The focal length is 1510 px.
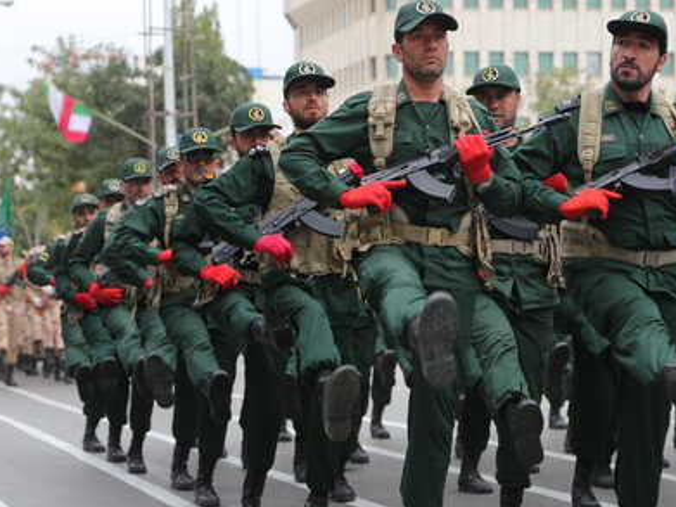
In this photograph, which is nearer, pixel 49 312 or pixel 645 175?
pixel 645 175

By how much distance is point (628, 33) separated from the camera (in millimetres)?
7102

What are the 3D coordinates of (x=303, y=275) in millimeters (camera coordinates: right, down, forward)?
(-193, 125, 8396)

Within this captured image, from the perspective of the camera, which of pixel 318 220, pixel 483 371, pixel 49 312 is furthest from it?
pixel 49 312

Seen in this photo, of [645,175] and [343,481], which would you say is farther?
[343,481]

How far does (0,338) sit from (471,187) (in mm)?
18309

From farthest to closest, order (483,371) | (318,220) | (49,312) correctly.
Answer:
(49,312) → (318,220) → (483,371)

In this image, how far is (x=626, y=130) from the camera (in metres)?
7.14

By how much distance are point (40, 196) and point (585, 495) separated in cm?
5248

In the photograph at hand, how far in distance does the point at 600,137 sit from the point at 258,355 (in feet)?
8.15

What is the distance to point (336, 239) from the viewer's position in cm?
841

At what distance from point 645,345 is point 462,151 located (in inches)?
45.6

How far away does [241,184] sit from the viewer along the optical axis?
28.3ft

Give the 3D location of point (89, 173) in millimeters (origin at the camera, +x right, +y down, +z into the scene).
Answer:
(-8332, -2660, 50665)

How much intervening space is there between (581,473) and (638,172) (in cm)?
242

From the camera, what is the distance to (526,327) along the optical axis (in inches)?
355

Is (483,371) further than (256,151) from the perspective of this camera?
No

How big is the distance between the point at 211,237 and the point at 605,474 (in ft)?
9.79

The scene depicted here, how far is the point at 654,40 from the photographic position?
712 centimetres

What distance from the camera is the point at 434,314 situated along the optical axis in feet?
19.6

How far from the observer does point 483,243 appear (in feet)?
22.5

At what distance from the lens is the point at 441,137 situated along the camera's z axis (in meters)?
6.97

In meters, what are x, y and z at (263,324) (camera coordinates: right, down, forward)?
(-0.41, 0.39, 8.36)
